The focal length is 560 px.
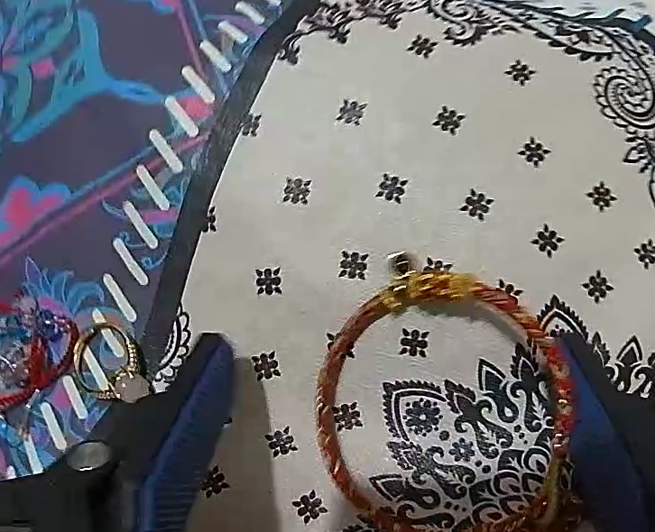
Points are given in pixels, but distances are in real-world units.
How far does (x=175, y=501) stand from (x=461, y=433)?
65 millimetres

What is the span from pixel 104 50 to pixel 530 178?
0.425 ft

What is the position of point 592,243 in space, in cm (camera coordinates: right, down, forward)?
(6.2, -0.4, 12.2)

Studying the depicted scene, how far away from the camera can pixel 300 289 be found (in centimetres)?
13.3

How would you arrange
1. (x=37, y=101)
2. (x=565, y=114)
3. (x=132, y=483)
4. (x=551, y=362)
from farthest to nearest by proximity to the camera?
(x=37, y=101), (x=565, y=114), (x=551, y=362), (x=132, y=483)

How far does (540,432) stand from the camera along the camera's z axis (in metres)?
0.108

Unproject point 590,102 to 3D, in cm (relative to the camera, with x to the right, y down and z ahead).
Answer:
(6.8, -4.2, 12.8)

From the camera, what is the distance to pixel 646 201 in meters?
0.121

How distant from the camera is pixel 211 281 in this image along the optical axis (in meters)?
0.136

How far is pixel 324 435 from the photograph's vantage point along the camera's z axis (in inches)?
4.82

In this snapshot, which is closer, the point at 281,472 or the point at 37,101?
the point at 281,472

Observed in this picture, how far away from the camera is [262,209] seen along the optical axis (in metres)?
0.136

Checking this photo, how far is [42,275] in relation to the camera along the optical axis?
14.3 centimetres

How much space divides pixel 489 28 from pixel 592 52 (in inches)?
1.17

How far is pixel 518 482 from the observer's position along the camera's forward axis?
102 mm

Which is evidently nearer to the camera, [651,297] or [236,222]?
[651,297]

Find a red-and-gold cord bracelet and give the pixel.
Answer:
(448, 413)

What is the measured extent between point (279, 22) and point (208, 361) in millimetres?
98
